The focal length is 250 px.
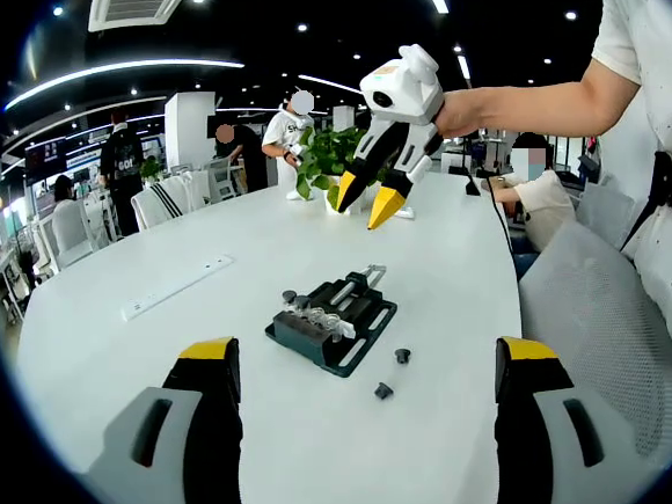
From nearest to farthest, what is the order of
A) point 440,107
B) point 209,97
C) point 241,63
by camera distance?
point 440,107
point 241,63
point 209,97

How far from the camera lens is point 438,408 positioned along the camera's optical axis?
203 millimetres

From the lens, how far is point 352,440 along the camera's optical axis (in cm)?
18.4

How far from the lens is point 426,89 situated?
0.196 metres

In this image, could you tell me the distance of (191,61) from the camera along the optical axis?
2.498m

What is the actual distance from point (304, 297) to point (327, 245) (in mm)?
308

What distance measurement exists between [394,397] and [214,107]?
20.991 feet

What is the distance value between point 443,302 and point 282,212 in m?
0.673

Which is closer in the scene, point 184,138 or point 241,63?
point 241,63

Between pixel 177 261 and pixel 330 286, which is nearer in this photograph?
pixel 330 286

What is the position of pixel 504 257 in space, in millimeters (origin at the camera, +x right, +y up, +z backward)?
(395, -19, -479)

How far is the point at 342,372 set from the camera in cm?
25.9

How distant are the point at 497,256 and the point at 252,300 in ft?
1.756

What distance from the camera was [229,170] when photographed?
9.654 ft

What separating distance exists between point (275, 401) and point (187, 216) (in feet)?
3.175

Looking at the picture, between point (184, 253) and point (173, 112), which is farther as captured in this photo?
point (173, 112)

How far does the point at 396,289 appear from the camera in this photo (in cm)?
41.4

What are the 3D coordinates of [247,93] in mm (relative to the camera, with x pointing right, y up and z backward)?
(-2295, 3810, -4802)

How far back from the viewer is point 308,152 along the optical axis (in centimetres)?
74.0

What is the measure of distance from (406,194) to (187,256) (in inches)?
22.64

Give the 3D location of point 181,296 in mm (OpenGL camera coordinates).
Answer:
(-308, -90, -410)

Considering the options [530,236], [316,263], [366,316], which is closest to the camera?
[366,316]

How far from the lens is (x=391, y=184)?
0.248 meters
